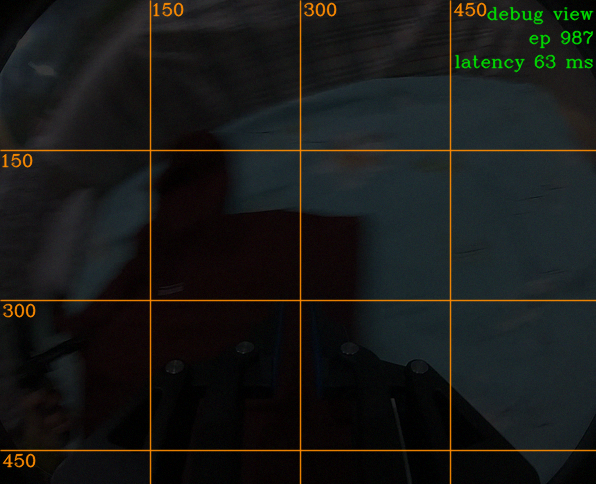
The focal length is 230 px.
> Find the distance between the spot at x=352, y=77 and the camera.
Approx. 32.1 cm.
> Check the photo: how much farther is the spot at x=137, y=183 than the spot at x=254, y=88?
Approx. 9.9 cm.
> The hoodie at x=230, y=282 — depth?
Approx. 23.5 cm.
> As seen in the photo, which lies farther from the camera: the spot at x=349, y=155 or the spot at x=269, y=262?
The spot at x=349, y=155.
